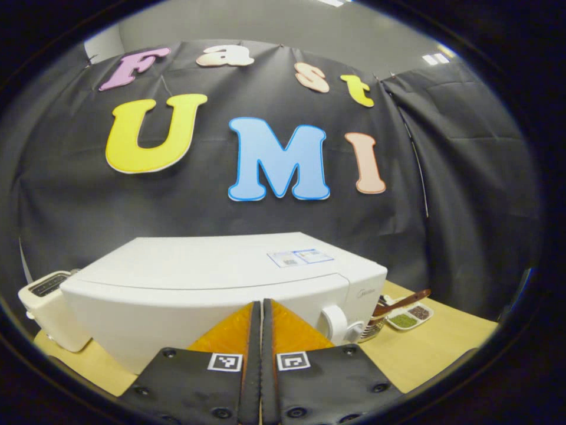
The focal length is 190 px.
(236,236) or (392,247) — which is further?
(392,247)

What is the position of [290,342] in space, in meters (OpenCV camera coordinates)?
(0.008, 0.083, 0.083)

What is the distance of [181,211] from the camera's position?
490 millimetres

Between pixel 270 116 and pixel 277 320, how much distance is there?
0.685m

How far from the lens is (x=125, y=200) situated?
1.346ft

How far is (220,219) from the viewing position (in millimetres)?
536

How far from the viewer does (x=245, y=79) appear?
564 mm

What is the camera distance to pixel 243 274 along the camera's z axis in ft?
0.686

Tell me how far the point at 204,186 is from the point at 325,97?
71.4cm

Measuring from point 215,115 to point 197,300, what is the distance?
0.613m

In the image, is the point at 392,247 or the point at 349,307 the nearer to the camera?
the point at 349,307

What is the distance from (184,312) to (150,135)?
1.912 feet

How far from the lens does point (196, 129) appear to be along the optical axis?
49.8 cm

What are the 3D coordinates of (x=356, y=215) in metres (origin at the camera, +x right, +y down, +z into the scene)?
(0.298, 0.011, 0.718)

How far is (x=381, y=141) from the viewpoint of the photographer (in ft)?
2.746

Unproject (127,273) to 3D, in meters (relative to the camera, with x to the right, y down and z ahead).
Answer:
(-0.191, 0.087, 0.164)

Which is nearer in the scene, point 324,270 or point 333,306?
point 333,306

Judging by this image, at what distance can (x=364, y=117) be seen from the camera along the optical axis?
0.815m

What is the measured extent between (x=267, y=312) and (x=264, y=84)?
32.25 inches

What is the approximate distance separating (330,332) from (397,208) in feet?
2.786

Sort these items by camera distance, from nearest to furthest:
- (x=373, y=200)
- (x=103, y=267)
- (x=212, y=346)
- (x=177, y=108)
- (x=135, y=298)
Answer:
(x=212, y=346) < (x=135, y=298) < (x=103, y=267) < (x=177, y=108) < (x=373, y=200)

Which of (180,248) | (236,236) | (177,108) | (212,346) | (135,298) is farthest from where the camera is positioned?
(177,108)

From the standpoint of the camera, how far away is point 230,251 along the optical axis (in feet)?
0.959
